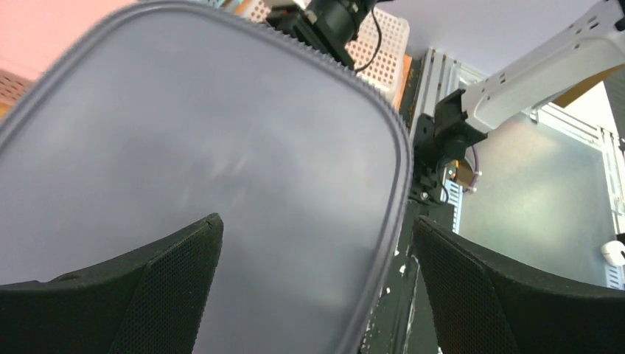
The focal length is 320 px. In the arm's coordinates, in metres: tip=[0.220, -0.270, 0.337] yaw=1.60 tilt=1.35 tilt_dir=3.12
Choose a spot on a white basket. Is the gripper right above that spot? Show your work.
White basket: pixel (382, 73)
Going straight down, the gripper lands at: (258, 297)
Offset right in the picture ≈ 0.160 m
Offset up in the picture ≈ 0.350 m
Picture right, in the arm's axes = (cos(yaw), sin(yaw)) = (cos(1.60), sin(1.60)) = (-0.029, 1.000)
Picture up, in the arm's axes = (-sin(yaw), cos(yaw)) = (-1.000, -0.029)
Move = offset right × picture right + offset up × picture up = 0.160 × (-0.029, 1.000) + 0.350 × (-1.000, -0.029) = (-0.355, 0.150) m
Target = tip + move = (0.220, -0.270) + (-0.355, 0.150) = (-0.135, -0.120) m
Distance to move = √((-0.355)² + 0.150²) = 0.385 m
Lined up (within 0.02 m)? 0.385 ≥ 0.02, so no
